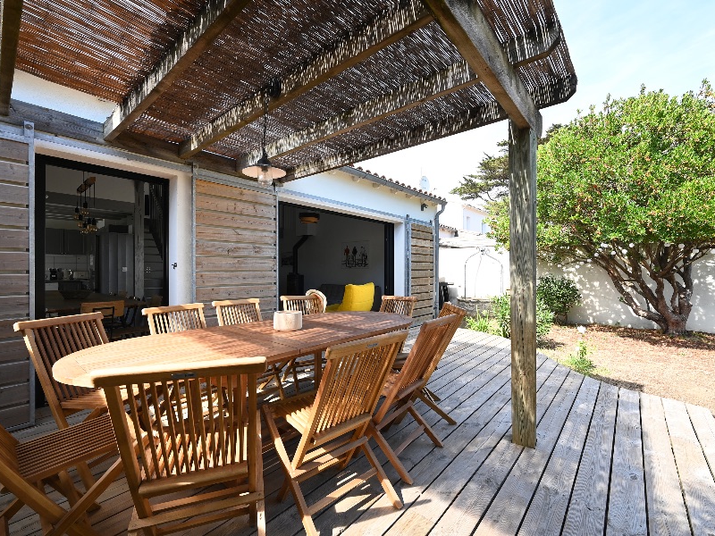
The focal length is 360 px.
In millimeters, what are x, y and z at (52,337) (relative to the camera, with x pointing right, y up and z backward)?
(-1716, -390, -2041)

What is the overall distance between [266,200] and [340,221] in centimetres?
549

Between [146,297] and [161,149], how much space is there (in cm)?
523

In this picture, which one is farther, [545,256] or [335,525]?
[545,256]

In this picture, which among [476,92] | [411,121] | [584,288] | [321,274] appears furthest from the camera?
[321,274]

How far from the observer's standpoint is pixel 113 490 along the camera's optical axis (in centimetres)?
191

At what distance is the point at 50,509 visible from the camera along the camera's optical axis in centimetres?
125

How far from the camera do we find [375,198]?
6533 mm

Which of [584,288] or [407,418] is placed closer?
[407,418]

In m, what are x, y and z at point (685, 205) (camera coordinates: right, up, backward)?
(5.06, 0.97, -5.37)

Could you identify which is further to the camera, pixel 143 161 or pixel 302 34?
pixel 143 161

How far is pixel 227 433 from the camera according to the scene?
1.36 metres

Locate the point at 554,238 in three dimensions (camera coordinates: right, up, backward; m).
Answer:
(3.96, 0.58, -7.05)

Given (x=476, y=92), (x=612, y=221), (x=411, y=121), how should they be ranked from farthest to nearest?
(x=612, y=221), (x=411, y=121), (x=476, y=92)

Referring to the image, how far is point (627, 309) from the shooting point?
755 centimetres

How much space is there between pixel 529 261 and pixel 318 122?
218 centimetres

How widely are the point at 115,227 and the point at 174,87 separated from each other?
7736 mm

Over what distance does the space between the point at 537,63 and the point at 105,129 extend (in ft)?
11.3

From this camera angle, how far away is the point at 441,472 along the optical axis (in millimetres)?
2046

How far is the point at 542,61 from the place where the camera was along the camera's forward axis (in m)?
2.12

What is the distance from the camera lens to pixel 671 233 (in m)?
5.67

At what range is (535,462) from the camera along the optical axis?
217cm

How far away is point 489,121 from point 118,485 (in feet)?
11.3
